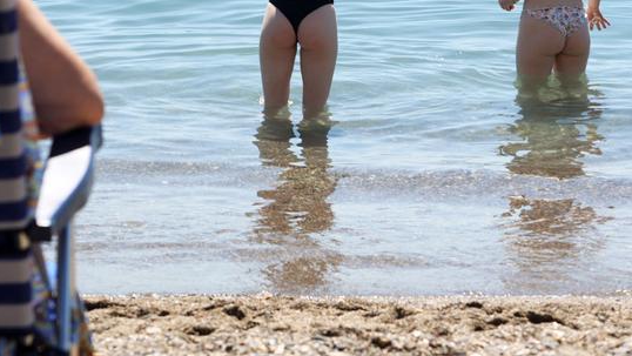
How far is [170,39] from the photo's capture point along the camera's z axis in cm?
2054

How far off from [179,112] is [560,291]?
6.30 m

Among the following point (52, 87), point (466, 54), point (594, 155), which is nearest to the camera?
point (52, 87)

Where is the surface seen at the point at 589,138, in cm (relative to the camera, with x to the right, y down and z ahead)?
(135, -20, 1570)

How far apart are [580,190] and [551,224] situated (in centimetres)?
111

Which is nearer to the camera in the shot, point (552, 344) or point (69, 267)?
point (69, 267)

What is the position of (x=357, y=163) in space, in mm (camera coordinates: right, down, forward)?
(194, -66, 14764)

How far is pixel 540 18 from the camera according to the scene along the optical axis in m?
16.7

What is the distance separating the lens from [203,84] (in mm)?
18235

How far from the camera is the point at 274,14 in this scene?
1574 centimetres

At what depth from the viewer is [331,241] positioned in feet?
39.9

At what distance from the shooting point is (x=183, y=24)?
21.4 metres

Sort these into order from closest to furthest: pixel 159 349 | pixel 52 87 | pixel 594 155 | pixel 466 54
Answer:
1. pixel 52 87
2. pixel 159 349
3. pixel 594 155
4. pixel 466 54

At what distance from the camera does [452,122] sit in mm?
16557

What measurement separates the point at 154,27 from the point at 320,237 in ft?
29.8

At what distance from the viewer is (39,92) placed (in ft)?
18.7

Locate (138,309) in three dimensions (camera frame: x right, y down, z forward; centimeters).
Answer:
(-53, 39, 946)

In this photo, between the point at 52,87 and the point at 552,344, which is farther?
the point at 552,344

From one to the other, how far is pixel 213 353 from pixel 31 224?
2.84 m

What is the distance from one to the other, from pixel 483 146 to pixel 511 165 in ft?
2.77

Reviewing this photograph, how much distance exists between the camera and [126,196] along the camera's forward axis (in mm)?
13502

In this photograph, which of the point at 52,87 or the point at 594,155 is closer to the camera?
the point at 52,87

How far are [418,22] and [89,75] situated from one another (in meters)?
15.8
